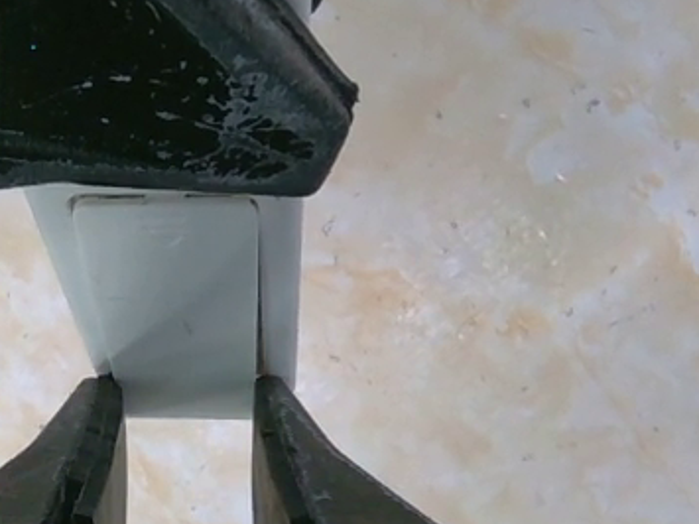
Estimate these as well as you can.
Q: For this photo, is the point at x=142, y=132 or the point at x=136, y=448 closer to the camera?
A: point at x=142, y=132
Q: Give me the depth of the point at x=611, y=249. [centimeters] Digits only.
A: 29
Q: Compute the depth of the point at x=384, y=26 in camera coordinates. [centimeters] Digits only.
A: 26
Q: Camera-to-point at x=489, y=292 range? [centimeters] Digits only.
A: 29
Q: Work out how far the point at x=595, y=164 is from the camera's viewpoint. [centimeters] Digits only.
A: 28
Q: Distance between the point at x=489, y=292 and the point at x=384, y=26 please
[centimeters] Digits only.
A: 9
Q: Give me the depth of the point at x=140, y=156. [centimeters] Digits only.
A: 8
